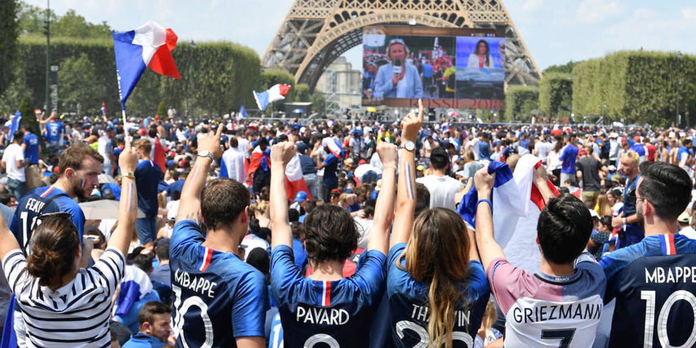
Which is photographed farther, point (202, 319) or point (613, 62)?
point (613, 62)

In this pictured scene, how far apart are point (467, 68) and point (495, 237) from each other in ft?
183

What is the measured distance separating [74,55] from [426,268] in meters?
53.8

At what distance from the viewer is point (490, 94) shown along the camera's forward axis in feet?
192

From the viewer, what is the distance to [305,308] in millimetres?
2881

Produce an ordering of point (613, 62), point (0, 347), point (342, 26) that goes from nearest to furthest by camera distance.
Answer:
point (0, 347)
point (613, 62)
point (342, 26)

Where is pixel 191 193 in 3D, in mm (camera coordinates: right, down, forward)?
(-701, 87, 3445)

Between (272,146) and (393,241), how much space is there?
83 cm

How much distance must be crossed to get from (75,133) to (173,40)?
681 inches

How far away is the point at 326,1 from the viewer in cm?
6331

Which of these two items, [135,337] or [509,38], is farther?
[509,38]

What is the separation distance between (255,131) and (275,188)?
19.5 metres

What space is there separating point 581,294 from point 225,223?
1.41 meters

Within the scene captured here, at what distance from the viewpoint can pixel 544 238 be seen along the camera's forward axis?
2941 millimetres

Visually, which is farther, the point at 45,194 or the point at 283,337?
the point at 45,194

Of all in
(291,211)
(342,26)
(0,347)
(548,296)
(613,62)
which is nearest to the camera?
(548,296)

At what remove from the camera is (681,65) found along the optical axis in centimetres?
4959

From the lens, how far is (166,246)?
641 centimetres

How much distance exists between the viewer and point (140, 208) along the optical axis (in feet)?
30.6

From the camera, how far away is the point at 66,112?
4984cm

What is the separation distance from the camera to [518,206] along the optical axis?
370 centimetres

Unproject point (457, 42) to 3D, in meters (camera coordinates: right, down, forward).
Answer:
(8.33, -9.95, 58.16)

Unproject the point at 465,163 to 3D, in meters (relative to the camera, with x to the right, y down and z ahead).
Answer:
(1.97, -0.18, 12.84)
